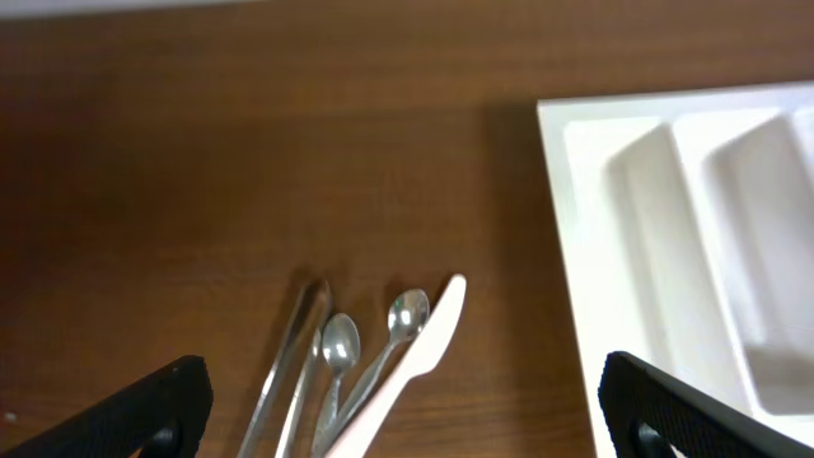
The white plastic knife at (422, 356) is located twenty-one centimetres from the end effector's fingertips.
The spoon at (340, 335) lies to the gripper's left.
